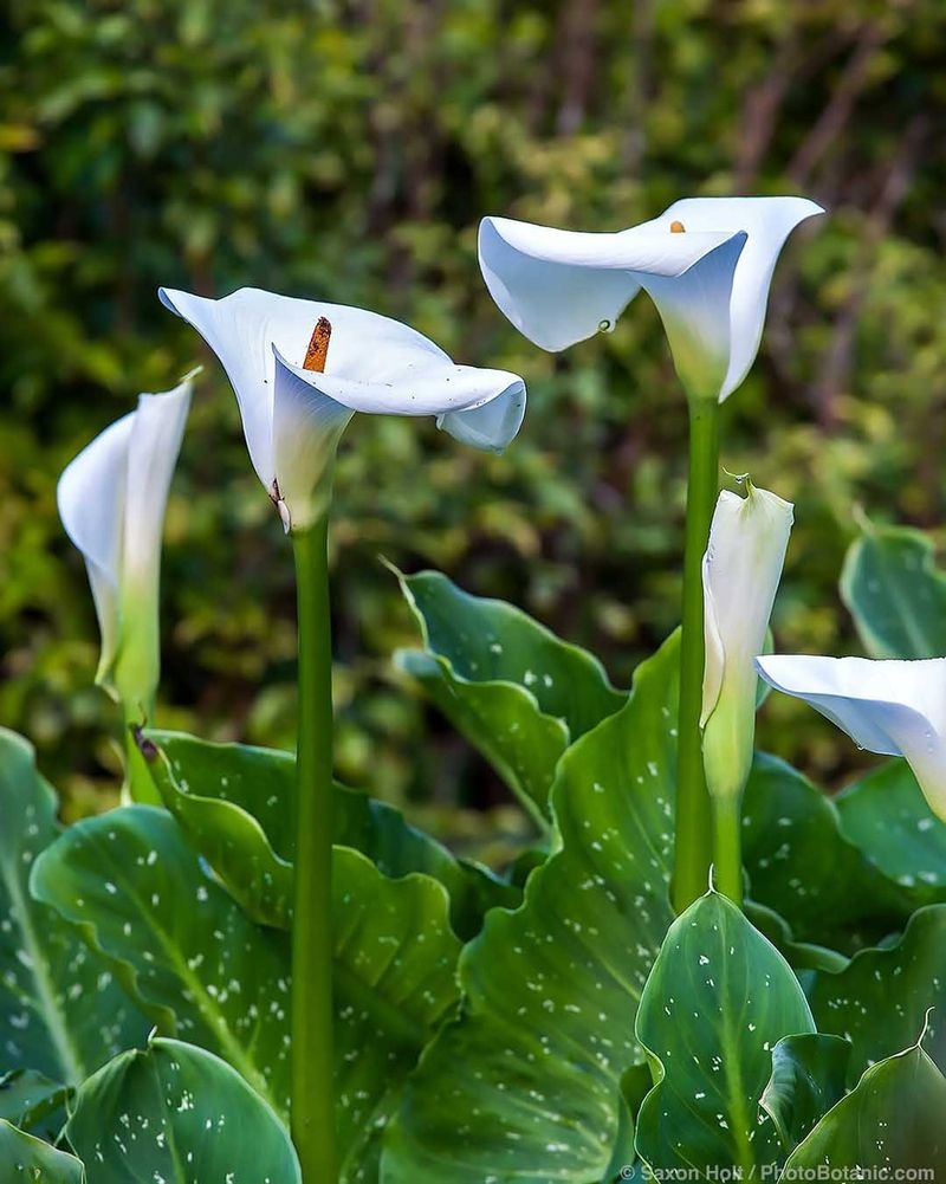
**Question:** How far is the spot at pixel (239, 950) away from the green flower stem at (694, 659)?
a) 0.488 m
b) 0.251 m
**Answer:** b

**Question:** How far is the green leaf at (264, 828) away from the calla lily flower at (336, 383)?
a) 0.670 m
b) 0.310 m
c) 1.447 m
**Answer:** b

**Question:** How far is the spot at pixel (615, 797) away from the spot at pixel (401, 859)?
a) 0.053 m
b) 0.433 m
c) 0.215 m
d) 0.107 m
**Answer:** d

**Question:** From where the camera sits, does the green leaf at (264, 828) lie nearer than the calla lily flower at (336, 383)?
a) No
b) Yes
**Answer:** a

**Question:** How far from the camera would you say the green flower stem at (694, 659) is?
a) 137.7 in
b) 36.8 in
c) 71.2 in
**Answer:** b

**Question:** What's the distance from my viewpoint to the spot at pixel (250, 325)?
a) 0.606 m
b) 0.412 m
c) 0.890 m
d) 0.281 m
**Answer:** c

